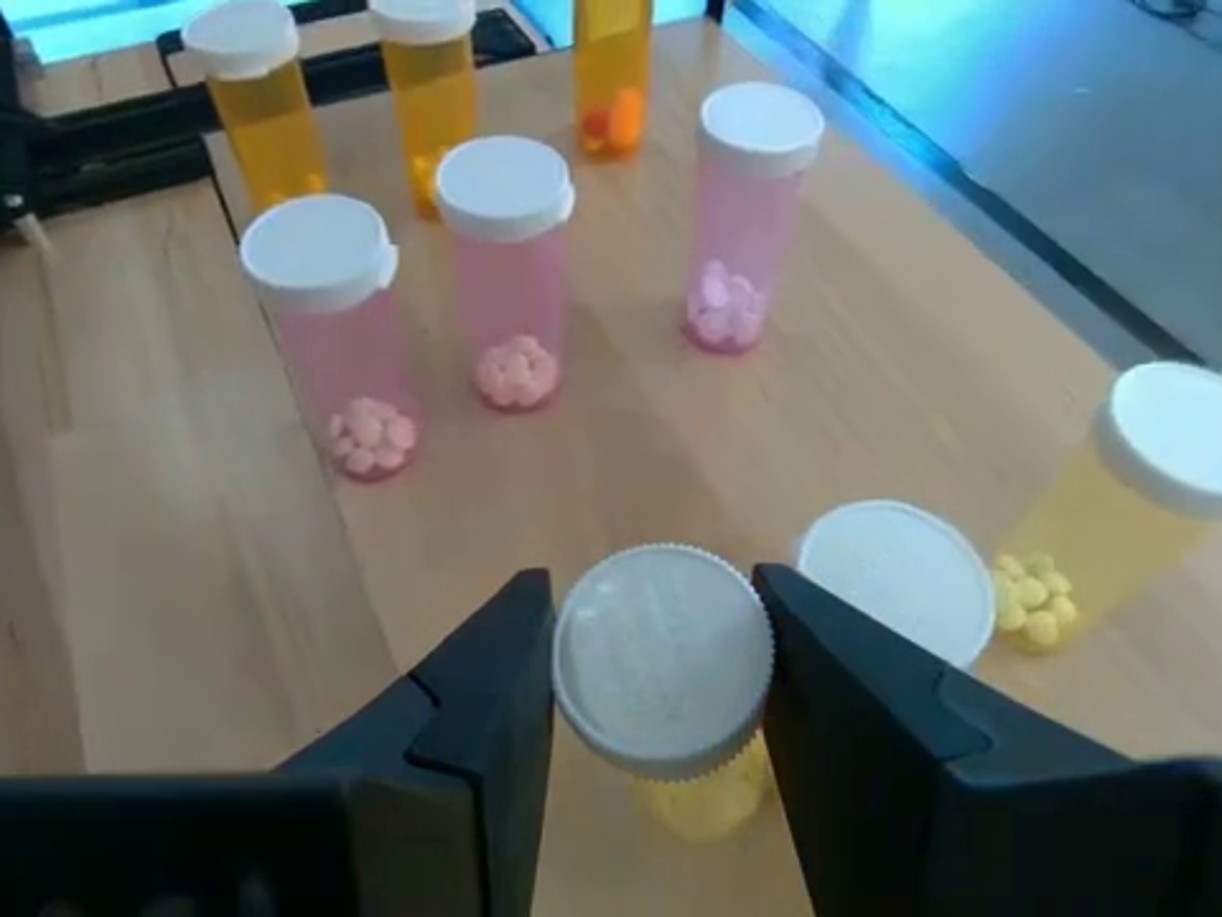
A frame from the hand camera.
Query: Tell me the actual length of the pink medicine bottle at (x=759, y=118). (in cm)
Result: 6.5 centimetres
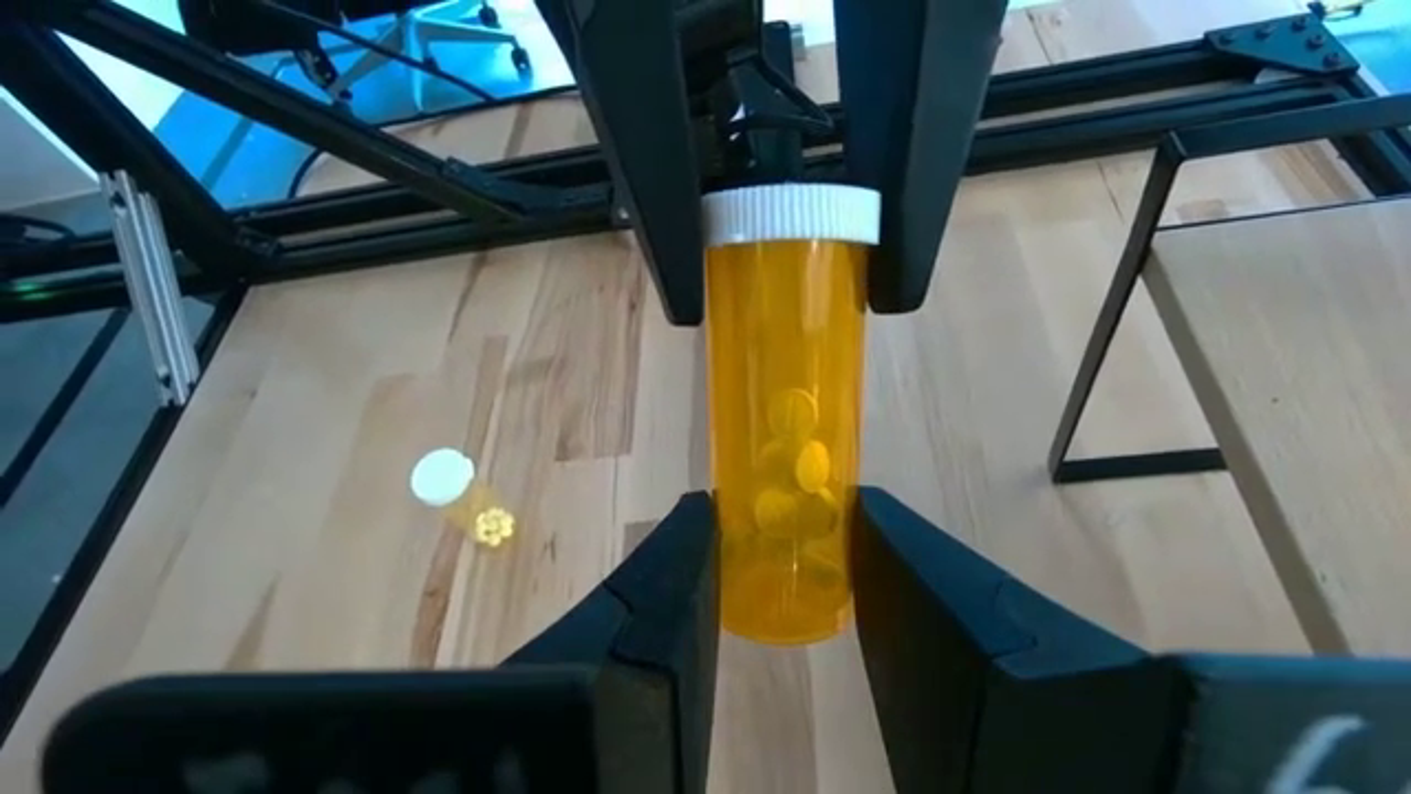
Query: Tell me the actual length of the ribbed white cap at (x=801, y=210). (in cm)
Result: 2.3 centimetres
